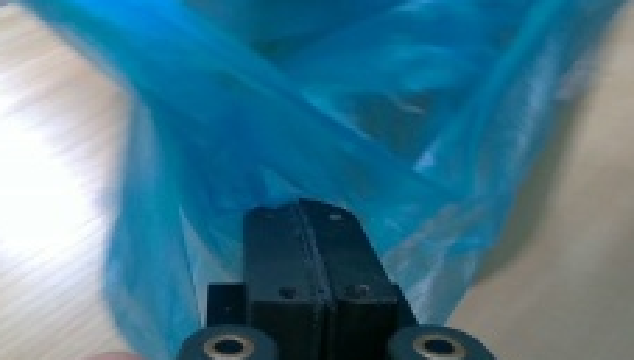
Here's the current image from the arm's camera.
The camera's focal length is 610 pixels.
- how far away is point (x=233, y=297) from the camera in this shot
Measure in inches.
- The z-distance from the camera to point (x=233, y=297) is 4 inches.
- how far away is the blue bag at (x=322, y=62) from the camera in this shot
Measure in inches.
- The z-distance from the camera to the blue bag at (x=322, y=62) is 6 inches.
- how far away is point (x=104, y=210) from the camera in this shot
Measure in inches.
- The z-distance from the camera to point (x=104, y=210) is 11 inches.
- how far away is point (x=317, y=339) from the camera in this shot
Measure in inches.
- The z-distance from the camera to point (x=317, y=339) is 3 inches.
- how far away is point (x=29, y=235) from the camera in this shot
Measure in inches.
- The z-distance from the camera to point (x=29, y=235) is 11 inches.
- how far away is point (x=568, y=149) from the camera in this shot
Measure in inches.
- The z-distance from the camera to point (x=568, y=149) is 12 inches.
